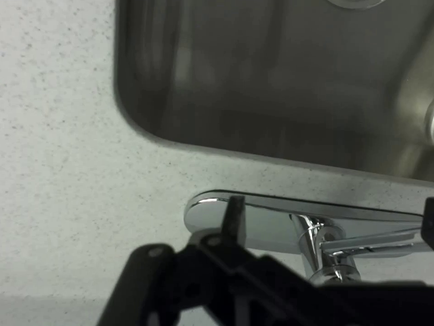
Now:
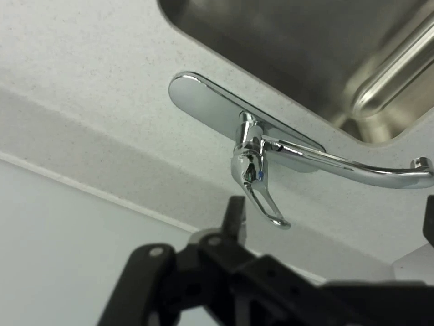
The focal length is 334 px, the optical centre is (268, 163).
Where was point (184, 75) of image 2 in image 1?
[200, 199]
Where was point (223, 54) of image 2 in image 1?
[245, 145]
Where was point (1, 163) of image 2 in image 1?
out of view
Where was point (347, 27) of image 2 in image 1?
[390, 38]
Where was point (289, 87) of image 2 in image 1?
[339, 143]
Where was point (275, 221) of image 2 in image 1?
out of view
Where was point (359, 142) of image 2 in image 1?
out of view
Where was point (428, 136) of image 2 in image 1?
out of view
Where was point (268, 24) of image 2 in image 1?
[284, 73]
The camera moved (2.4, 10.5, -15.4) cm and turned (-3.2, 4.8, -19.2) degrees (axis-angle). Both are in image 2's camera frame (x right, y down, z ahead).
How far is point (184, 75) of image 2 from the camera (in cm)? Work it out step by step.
Same point in image 1: (200, 199)
Lens distortion: small
With the camera's turn undone = (200, 199) rotated by (3.2, -4.8, 19.2) degrees = (166, 152)
Disparity in y = 152 − 75 = 77 px
Pixels from centre = 152 − 163 = -11 px
Depth = (focal length × move down − pixels from centre × move ahead) ÷ disparity = (334 × 10.5 − (-11) × (-15.4)) ÷ 77 = (3507 − 169.4) ÷ 77 = 3337.6 ÷ 77 = 43.3 cm
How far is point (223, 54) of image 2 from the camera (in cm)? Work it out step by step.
Same point in image 1: (245, 145)
Lens distortion: small
With the camera's turn undone = (245, 145) rotated by (3.2, -4.8, 19.2) degrees = (227, 115)
Disparity in y = 115 − 54 = 61 px
Pixels from centre = 115 − 163 = -48 px
Depth = (focal length × move down − pixels from centre × move ahead) ÷ disparity = (334 × 10.5 − (-48) × (-15.4)) ÷ 61 = (3507 − 739.2) ÷ 61 = 2767.8 ÷ 61 = 45.4 cm
